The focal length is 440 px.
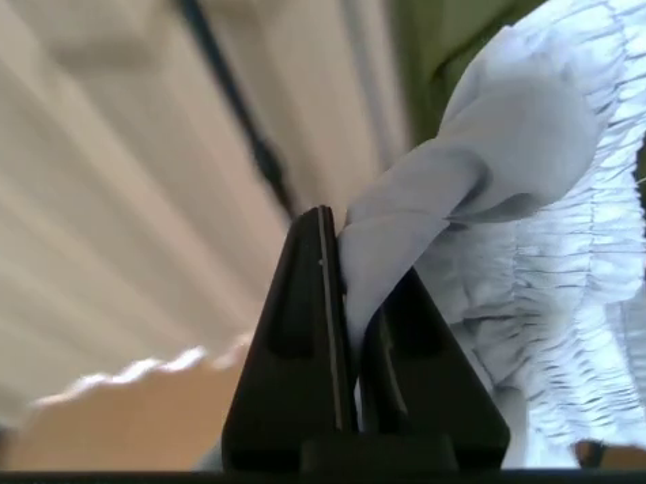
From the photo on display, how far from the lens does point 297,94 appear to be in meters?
0.707

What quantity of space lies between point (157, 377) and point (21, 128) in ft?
3.034

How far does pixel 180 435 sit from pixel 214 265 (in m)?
0.594

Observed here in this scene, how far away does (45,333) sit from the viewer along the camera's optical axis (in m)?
1.097

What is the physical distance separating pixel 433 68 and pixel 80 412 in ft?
4.672

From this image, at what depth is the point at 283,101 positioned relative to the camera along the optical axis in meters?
0.712

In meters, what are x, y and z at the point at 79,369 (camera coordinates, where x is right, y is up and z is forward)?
(-0.723, -0.377, 1.281)

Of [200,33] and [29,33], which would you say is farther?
[29,33]

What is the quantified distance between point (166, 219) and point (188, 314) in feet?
1.241

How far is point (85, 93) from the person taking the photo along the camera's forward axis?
0.596 m

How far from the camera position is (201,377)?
131.4cm

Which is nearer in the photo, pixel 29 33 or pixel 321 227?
pixel 321 227

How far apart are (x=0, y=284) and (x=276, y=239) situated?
0.597 meters

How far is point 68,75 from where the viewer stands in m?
0.572

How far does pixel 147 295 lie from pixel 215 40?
2.525 feet

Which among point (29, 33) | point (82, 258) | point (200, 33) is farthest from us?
point (82, 258)

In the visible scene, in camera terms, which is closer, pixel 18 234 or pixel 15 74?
pixel 15 74

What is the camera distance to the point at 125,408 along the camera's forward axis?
132.4 centimetres

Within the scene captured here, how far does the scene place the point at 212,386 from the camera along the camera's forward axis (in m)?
1.285

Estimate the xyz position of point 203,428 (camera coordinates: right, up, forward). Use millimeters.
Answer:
(-334, -519, 1216)

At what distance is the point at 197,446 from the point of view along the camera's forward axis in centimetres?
119.8

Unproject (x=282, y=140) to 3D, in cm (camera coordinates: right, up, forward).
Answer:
(-7.0, 17.2, 75.2)

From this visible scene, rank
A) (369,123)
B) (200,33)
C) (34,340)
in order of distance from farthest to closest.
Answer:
(34,340), (369,123), (200,33)
